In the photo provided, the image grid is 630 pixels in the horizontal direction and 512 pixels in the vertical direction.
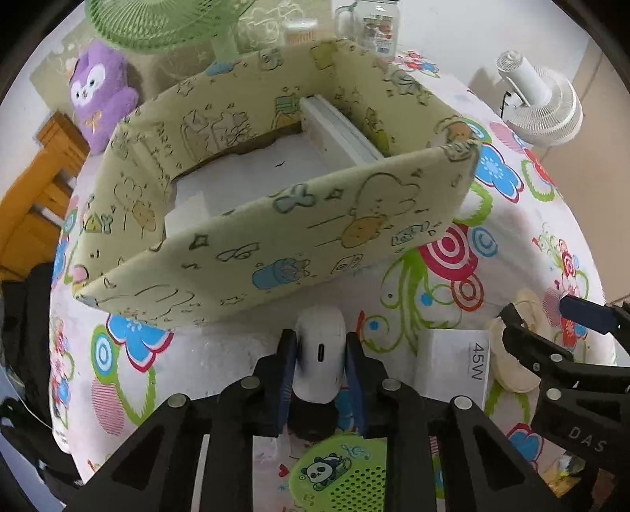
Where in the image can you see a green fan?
(165, 23)

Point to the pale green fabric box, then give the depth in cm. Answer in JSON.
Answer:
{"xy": [276, 244], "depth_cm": 8.6}

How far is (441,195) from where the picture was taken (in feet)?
0.303

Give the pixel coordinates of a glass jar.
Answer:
(378, 23)

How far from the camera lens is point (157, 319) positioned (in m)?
0.114

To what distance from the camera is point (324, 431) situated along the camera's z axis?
129 mm

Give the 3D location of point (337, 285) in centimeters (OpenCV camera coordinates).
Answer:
(1.3, 0.7, 16.1)

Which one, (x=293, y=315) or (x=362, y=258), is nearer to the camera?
(x=362, y=258)

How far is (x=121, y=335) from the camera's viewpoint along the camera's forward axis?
15.8 centimetres

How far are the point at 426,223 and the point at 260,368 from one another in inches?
4.15

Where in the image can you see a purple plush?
[98, 95]

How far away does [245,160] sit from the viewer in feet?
0.639

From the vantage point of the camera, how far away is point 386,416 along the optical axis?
65 millimetres

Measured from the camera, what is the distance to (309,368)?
11.1cm

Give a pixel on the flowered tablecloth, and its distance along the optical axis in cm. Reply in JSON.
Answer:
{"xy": [452, 276], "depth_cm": 15.8}

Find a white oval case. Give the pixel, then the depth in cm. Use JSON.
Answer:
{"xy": [321, 334], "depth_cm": 11.2}

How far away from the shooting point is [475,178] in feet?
0.606

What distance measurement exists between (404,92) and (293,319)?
0.157 m

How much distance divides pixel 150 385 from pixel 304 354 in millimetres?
141

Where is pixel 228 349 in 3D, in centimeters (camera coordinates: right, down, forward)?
(-6.0, 5.1, 15.2)

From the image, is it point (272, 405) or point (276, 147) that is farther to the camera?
point (276, 147)

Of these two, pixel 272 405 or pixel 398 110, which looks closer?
pixel 272 405

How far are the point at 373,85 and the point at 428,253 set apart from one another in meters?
0.127
